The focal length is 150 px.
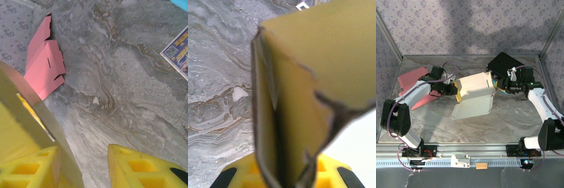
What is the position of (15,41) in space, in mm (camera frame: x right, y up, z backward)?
(-395, 265, -738)

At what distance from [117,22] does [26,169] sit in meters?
0.33

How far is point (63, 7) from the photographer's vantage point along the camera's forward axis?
51.3 centimetres

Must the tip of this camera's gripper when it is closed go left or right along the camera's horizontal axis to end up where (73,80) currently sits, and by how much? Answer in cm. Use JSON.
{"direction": "left", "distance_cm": 5.3}

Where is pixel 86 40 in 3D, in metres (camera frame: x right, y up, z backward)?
(-0.021, 0.143, -0.409)

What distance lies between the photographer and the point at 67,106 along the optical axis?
0.46m

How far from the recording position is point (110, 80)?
336 mm

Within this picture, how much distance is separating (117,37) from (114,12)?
0.06m

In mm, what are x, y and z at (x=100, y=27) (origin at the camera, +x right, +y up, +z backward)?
(15, 161, -371)

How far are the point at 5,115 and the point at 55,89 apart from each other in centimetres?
45.2

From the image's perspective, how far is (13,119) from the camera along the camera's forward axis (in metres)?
0.08

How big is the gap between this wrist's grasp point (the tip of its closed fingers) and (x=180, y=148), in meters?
0.19

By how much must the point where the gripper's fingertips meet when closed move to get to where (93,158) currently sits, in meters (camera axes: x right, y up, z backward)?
(0.004, -0.117, -0.267)

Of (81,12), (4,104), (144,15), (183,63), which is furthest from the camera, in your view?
(81,12)

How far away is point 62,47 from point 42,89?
16.9cm

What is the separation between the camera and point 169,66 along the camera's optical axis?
0.25 metres

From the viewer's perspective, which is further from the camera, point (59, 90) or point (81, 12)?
point (59, 90)

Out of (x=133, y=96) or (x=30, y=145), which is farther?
(x=133, y=96)

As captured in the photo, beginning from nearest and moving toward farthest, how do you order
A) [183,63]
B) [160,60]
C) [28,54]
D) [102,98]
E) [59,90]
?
[183,63], [160,60], [102,98], [59,90], [28,54]

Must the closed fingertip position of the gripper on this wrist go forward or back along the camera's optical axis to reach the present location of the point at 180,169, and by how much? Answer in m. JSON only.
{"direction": "back", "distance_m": 0.029}

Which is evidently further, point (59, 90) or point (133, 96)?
point (59, 90)

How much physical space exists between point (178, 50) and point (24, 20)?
0.78 m

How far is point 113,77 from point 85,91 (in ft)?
0.31

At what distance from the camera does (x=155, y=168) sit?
66 mm

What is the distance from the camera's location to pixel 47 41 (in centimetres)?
51.2

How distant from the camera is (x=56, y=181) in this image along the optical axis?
0.08 m

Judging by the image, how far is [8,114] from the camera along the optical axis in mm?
78
